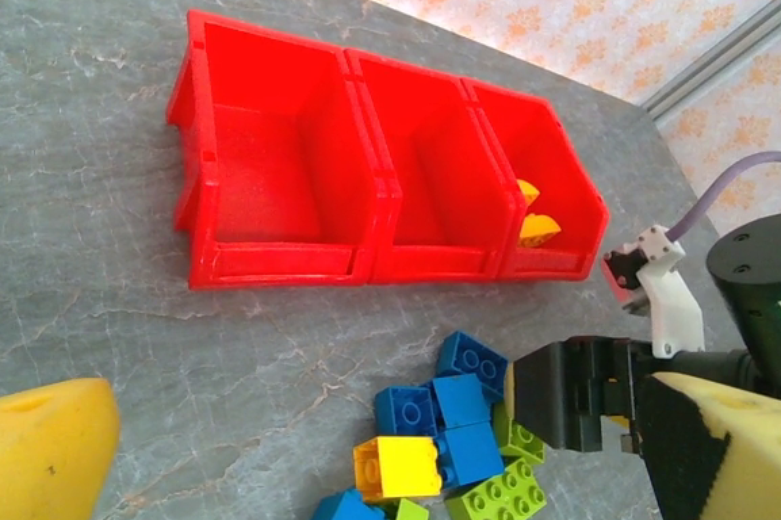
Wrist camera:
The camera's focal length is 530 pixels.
Camera distance of the blue brick at (402, 408)? (in mm) A rough figure will do.

By my estimate, the blue brick at (402, 408) is 334 mm from the camera.

What's the end-to-end length of the yellow block at (395, 467)? (in mm) A rough figure will do.

The real-world length of the yellow block at (395, 467) comes to approximately 48 mm.

What distance is the green lego at (506, 499) from the camera at? (in mm) A rough figure will do.

The distance between the camera and the green lego at (506, 499) comes out to 338 mm.

